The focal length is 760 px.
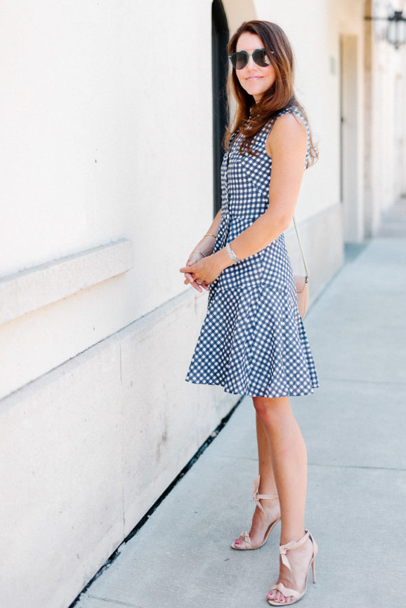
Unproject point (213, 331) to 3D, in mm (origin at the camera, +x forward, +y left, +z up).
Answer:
(2568, -34, -92)

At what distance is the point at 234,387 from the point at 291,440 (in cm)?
27

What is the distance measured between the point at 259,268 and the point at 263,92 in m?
0.57

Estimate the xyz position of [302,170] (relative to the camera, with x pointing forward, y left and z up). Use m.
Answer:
(2.37, -0.31, 0.42)

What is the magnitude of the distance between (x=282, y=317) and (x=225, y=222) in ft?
1.33

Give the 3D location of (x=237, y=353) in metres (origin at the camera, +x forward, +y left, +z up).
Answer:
(2.44, -0.11, -0.16)

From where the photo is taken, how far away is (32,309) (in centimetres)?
212

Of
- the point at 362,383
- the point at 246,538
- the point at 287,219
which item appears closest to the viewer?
the point at 287,219

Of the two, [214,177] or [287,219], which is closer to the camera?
[287,219]

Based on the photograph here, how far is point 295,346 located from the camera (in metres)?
2.44

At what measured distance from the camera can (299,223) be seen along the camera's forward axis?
7.00m

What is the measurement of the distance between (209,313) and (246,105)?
2.37 ft

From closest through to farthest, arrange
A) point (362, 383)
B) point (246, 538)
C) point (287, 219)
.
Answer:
1. point (287, 219)
2. point (246, 538)
3. point (362, 383)

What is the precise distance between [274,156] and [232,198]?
9.7 inches

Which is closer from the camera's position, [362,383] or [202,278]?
[202,278]

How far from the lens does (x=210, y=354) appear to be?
257cm

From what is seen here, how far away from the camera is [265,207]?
8.11ft

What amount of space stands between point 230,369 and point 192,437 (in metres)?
1.27

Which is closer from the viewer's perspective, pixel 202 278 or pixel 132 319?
pixel 202 278

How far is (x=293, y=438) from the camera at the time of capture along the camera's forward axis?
250 cm

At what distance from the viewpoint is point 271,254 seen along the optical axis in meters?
2.50

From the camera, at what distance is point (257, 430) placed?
2.75 metres

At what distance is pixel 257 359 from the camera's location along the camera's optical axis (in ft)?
8.01
